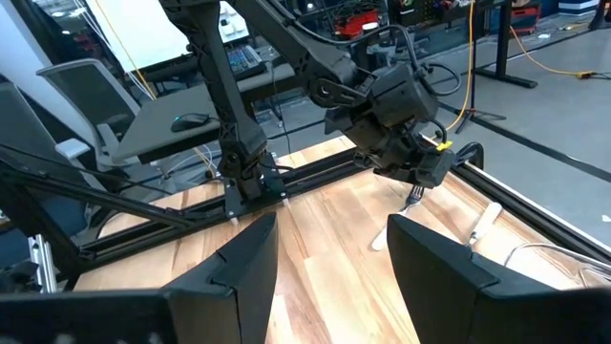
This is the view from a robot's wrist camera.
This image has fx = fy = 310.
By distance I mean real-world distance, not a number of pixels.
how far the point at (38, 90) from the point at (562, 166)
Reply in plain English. A string stretched from the point at (38, 90) to the point at (562, 166) would measure 3.92 meters.
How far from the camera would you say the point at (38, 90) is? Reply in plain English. Relative to the camera, the point at (38, 90) sits at a depth of 2.60 meters.
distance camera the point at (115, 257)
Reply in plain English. From where the picture was taken, the point at (115, 257) is about 0.59 meters away.
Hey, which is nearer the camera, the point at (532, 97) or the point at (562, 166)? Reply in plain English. Of the point at (532, 97) and the point at (562, 166), the shallower in depth is the point at (562, 166).
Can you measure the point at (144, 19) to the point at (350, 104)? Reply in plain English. Going straight from the point at (144, 19) to the point at (350, 104) covers 3.00 meters.
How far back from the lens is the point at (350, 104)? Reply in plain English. The estimated depth of the point at (350, 104) from the camera is 0.40 meters.
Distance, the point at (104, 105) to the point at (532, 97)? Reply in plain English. Measured point to point, the point at (104, 105) and the point at (532, 97) are 3.15 meters apart.
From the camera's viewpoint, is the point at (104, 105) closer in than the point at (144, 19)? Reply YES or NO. YES
